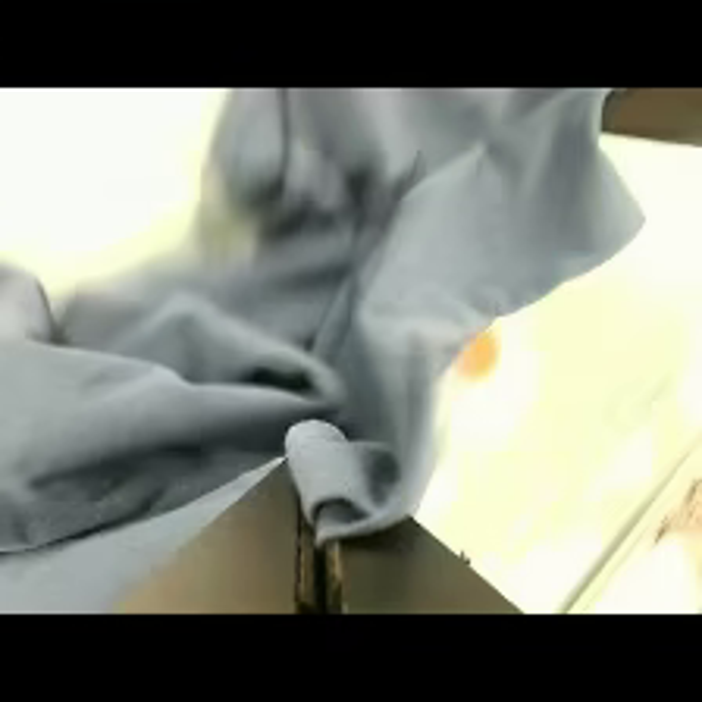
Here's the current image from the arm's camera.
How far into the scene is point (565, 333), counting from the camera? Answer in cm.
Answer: 50.9
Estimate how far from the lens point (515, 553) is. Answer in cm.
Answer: 47.1
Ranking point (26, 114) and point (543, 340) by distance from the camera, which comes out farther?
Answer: point (543, 340)
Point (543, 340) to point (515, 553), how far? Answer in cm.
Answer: 13.9
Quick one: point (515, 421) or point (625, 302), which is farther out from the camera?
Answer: point (625, 302)
